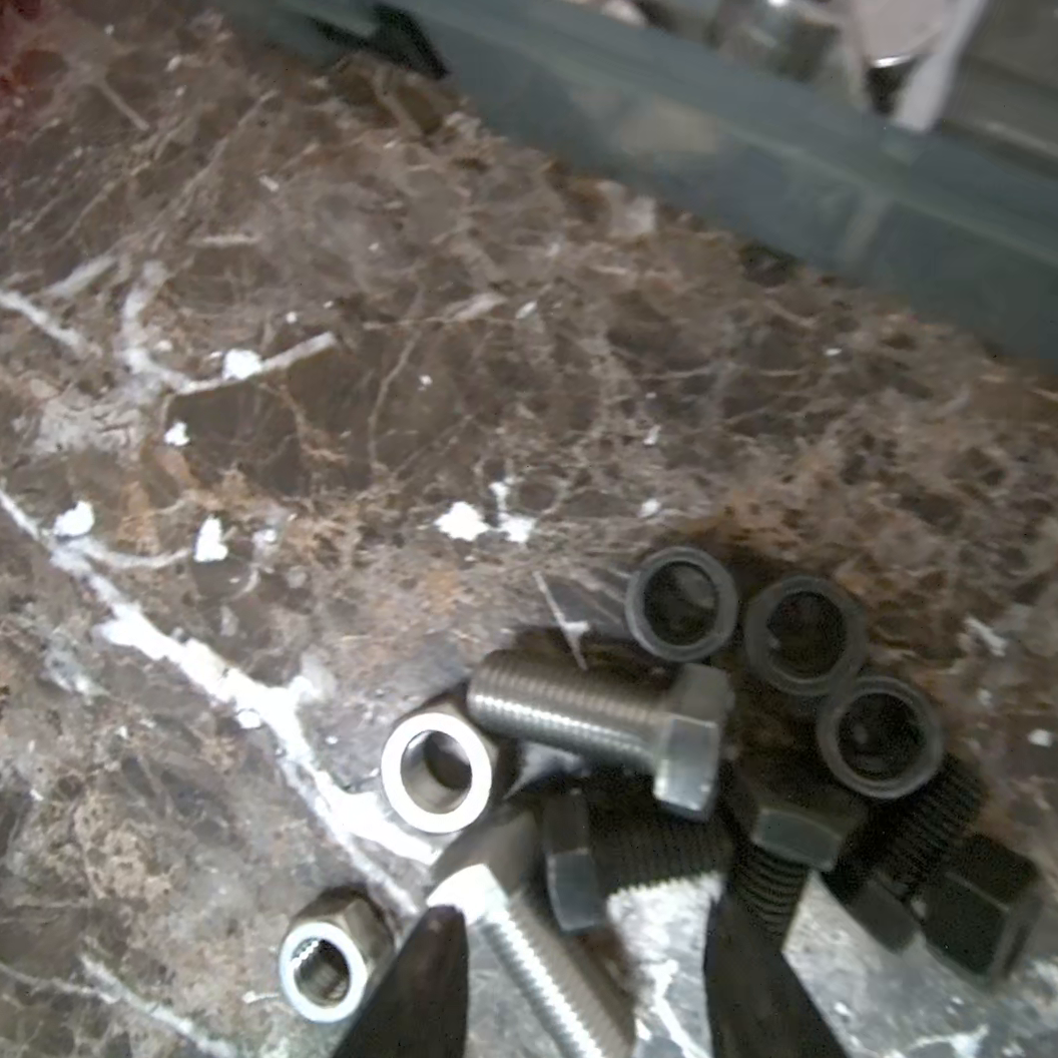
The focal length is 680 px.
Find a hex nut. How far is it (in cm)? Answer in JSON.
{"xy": [986, 891], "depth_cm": 11.0}
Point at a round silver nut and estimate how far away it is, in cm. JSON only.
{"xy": [439, 756], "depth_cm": 14.9}
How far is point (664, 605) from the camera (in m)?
0.135
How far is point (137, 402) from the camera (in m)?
0.163
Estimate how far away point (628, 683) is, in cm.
12.7
